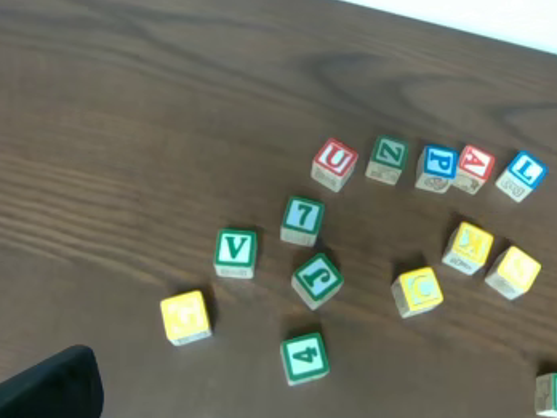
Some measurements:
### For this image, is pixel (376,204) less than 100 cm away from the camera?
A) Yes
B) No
A

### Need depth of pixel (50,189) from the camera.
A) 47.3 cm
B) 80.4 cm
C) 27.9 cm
A

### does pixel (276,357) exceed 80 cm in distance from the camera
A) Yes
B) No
B

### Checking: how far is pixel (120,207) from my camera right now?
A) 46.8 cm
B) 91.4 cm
A

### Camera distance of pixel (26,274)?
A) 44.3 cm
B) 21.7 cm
A

